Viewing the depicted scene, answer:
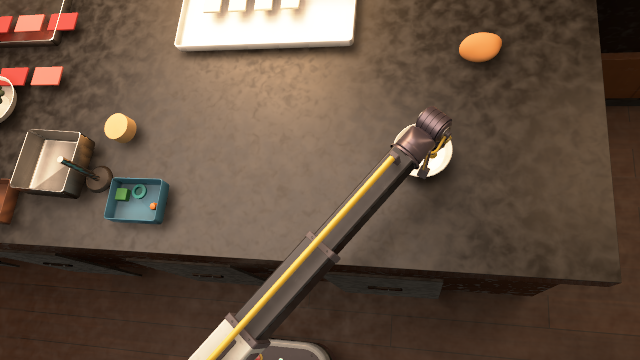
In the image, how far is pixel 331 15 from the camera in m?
1.585

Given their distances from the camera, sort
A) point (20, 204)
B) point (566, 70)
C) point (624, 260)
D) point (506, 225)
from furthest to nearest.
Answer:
point (624, 260) → point (20, 204) → point (566, 70) → point (506, 225)

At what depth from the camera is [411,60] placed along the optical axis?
1.483 m

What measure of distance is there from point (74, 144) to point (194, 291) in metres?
0.976

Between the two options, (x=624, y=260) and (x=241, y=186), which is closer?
(x=241, y=186)

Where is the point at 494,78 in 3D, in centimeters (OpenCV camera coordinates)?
(50.1, -29.1, 141.2)

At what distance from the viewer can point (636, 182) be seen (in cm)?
209.0

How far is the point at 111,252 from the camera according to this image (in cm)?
153.5

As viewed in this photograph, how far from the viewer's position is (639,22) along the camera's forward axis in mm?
1713

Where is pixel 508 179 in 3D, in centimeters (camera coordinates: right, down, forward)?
(50.4, -0.1, 131.5)

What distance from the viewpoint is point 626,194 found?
208.3 cm

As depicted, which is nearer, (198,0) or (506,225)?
(506,225)

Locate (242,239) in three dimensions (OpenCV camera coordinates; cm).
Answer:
(-22.2, 17.1, 141.1)

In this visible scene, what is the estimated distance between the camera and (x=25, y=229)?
1.567m

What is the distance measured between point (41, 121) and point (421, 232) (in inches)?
52.31

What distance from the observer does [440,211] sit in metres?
1.324

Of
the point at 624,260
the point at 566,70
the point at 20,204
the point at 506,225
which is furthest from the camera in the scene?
the point at 624,260

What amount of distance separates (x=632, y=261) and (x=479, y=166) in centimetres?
112.4

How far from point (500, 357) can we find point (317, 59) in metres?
1.389

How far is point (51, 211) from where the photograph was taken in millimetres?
1568

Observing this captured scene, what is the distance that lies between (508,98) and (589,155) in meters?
0.259

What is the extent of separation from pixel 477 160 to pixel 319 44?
1.978ft

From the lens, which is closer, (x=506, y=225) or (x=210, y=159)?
(x=506, y=225)
